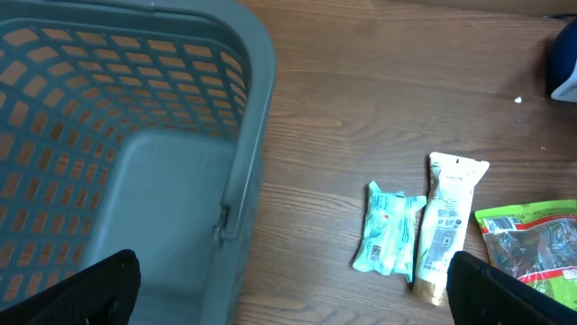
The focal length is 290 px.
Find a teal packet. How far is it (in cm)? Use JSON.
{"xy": [388, 244], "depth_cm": 40.1}
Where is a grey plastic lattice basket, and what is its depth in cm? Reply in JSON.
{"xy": [137, 78], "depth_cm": 32.1}
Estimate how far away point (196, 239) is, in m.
0.423
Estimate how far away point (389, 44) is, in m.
0.517
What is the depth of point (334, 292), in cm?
41.8
